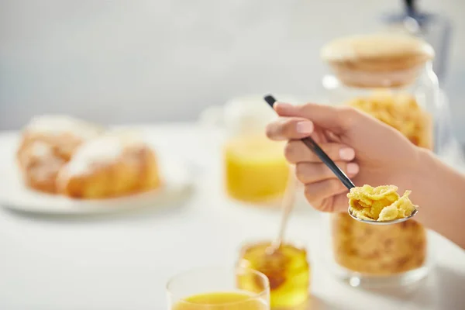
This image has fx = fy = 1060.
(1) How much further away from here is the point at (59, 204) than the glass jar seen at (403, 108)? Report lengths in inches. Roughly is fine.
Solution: 10
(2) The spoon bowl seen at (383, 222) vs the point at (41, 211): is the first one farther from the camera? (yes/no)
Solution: no
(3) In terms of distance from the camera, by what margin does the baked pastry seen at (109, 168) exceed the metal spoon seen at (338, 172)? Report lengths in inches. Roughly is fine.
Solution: 16
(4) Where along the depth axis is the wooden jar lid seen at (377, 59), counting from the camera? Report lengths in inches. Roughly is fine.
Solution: 38
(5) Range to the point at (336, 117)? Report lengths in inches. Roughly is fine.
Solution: 36
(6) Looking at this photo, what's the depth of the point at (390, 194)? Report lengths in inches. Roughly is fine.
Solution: 31
